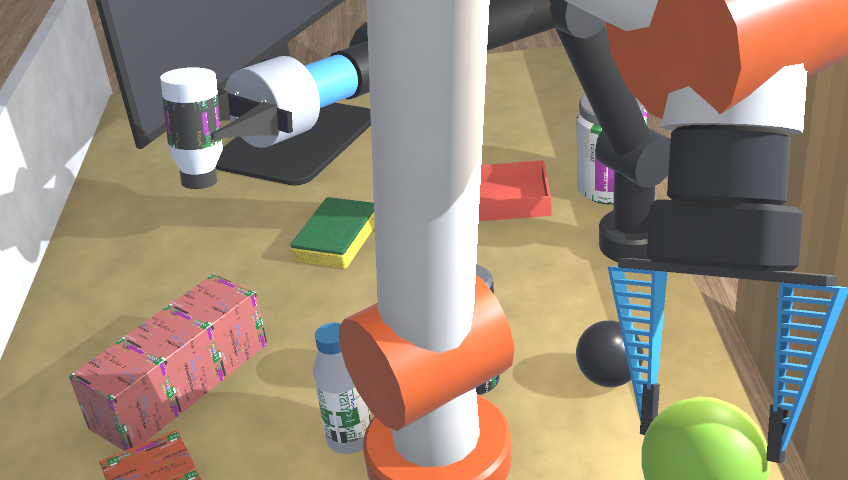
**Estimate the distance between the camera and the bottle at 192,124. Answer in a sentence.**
It's roughly 84.8 cm from the lens.

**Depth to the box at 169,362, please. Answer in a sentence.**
I'd say 106.6 cm.

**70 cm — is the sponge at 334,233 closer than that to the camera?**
no

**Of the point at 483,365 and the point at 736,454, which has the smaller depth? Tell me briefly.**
Looks like the point at 736,454.

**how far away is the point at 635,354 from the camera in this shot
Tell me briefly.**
Roughly 66.9 cm.

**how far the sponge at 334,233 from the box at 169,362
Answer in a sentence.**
My estimate is 30.7 cm.

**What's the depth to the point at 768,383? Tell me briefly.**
About 193.8 cm from the camera.

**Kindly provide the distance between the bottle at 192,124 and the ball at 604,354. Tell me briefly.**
About 45.4 cm.

